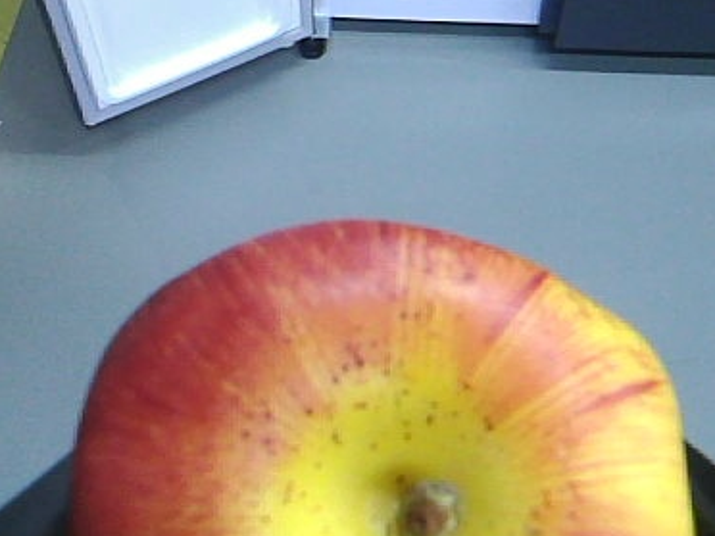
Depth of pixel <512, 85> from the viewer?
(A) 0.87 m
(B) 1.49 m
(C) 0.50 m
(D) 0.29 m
B
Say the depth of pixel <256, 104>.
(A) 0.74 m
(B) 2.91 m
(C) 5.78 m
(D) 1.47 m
D
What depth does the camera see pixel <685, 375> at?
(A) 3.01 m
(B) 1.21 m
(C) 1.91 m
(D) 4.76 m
B
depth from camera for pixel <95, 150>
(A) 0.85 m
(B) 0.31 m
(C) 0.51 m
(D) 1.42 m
D
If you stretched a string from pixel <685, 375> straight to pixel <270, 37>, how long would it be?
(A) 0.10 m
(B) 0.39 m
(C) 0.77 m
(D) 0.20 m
C
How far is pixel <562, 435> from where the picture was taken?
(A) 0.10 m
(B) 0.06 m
A
